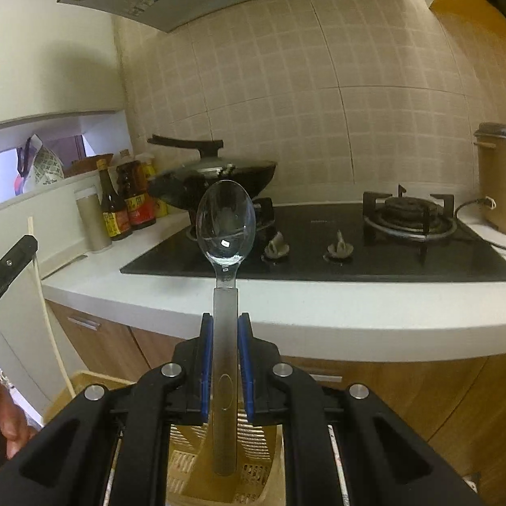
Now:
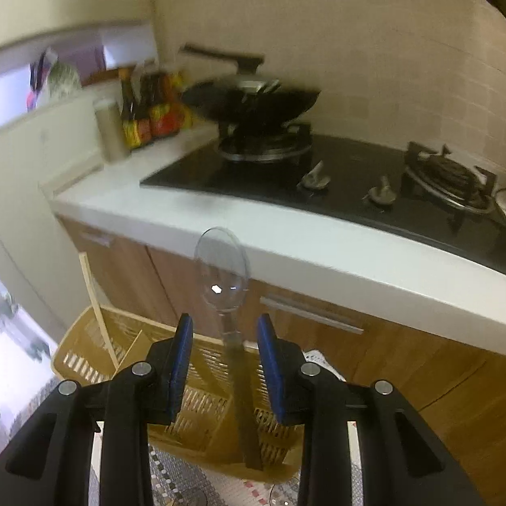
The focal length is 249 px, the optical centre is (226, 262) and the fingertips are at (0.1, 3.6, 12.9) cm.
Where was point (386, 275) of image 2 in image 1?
[356, 320]
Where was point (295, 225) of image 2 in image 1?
[260, 294]
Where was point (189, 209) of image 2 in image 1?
[166, 291]
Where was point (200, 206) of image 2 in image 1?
[175, 287]
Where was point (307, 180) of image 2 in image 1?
[269, 251]
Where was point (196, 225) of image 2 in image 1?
[172, 305]
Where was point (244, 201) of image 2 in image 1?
[214, 279]
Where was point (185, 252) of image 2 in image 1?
[164, 331]
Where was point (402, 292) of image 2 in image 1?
[375, 332]
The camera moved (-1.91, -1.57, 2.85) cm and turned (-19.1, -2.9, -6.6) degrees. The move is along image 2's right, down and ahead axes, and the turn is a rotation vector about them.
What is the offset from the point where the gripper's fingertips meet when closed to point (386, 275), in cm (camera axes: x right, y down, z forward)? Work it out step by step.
Same point in image 1: (356, 320)
Lens distortion: too large to triangulate
Depth by eye ≈ 20.5 cm
Right of the camera ≈ 15.6 cm
Down from the camera ≈ 1.3 cm
Offset = (right, down, depth) - fingertips = (15.6, 1.3, 20.5) - (0.1, 3.6, 12.9) = (15.5, -2.3, 7.6) cm
If I closed now, would that point be between the fingertips? no
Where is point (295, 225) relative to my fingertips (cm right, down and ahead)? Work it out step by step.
Same point in image 1: (260, 294)
Lens distortion: too large to triangulate
Depth by eye ≈ 28.0 cm
Right of the camera ≈ 8.1 cm
Down from the camera ≈ -4.3 cm
Offset = (right, down, depth) - fingertips = (8.1, -4.3, 28.0) - (0.1, 3.6, 12.9) = (8.0, -7.9, 15.1) cm
If I closed now, would that point be between the fingertips? no
